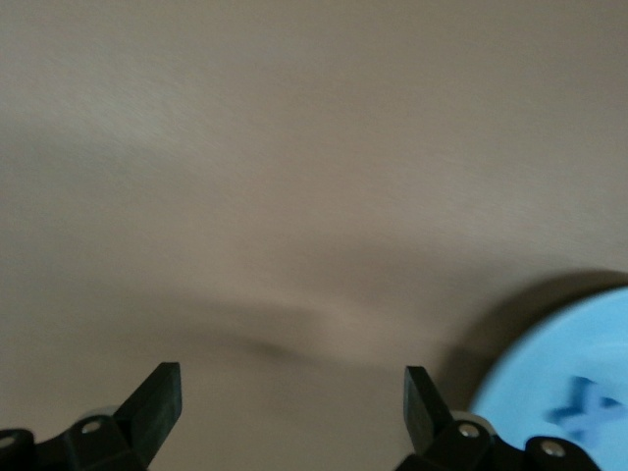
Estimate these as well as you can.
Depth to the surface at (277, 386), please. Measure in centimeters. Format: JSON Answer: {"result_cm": 20.7}
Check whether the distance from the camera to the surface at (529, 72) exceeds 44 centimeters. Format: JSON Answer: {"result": false}
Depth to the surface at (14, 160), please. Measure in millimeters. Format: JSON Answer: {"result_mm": 186}
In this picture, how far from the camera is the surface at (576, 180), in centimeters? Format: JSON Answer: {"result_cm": 20.2}
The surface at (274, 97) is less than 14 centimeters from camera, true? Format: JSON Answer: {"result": false}
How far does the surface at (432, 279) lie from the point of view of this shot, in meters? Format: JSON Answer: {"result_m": 0.204}
